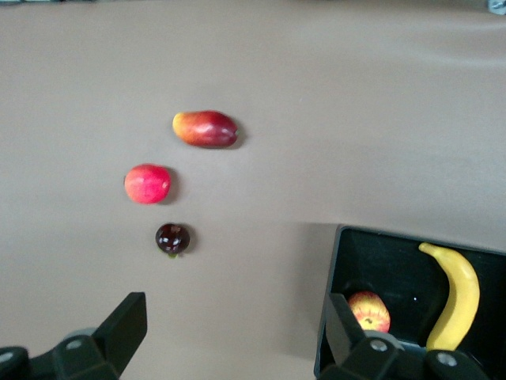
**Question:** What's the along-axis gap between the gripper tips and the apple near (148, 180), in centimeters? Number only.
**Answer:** 37.7

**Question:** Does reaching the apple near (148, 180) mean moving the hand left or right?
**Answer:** left

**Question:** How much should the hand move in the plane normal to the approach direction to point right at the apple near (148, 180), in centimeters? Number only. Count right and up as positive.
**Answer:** (-17.8, 5.3)

